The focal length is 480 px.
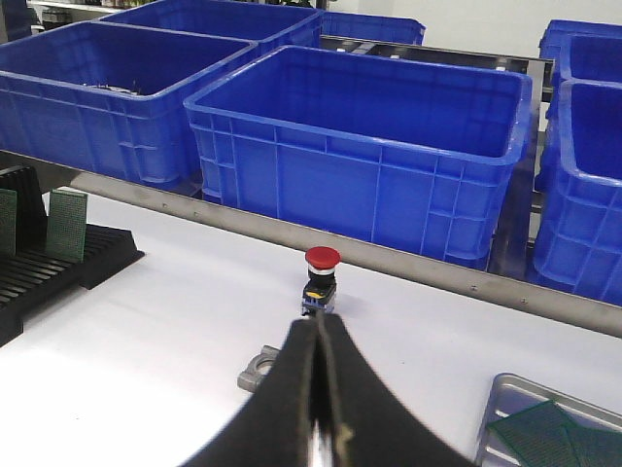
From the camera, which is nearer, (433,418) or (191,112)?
(433,418)

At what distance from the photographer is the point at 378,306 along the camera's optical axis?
22.14 inches

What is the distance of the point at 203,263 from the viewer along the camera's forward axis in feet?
2.05

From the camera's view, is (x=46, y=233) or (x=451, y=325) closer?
(x=451, y=325)

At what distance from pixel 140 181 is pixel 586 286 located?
0.63 meters

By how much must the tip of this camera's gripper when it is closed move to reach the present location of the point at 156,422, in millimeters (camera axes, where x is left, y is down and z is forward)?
(129, 135, 287)

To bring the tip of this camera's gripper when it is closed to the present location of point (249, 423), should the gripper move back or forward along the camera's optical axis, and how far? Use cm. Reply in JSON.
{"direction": "back", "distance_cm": 4.4}

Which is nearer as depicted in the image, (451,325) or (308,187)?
(451,325)

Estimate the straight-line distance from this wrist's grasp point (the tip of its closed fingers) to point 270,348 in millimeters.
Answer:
370

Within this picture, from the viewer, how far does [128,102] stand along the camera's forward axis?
26.31 inches

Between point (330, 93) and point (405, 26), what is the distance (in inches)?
53.04

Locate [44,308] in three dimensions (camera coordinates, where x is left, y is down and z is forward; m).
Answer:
(0.286, 0.094, 0.523)

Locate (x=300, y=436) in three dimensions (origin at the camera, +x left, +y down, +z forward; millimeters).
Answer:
(1, 30, 68)

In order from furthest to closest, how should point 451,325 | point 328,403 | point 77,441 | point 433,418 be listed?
point 451,325, point 433,418, point 77,441, point 328,403

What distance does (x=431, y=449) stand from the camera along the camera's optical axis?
64mm

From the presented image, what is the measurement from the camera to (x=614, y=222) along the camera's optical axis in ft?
1.62

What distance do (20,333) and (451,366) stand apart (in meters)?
0.43

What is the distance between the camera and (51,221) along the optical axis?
56.7 cm

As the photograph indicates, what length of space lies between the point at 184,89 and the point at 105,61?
45.4 centimetres

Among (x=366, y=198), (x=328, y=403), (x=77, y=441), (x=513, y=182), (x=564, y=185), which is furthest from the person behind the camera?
(x=513, y=182)

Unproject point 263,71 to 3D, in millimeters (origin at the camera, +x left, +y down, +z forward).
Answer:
(74, -254, 810)

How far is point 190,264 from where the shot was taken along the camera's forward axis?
0.62m

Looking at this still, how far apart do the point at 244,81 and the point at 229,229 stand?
0.24 meters

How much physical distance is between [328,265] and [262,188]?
0.674 feet

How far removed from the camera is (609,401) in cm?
45.2

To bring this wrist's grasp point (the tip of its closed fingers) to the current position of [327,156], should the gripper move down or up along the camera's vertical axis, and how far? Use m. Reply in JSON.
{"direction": "up", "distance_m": 0.114}

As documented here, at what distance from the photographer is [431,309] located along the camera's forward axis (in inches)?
22.12
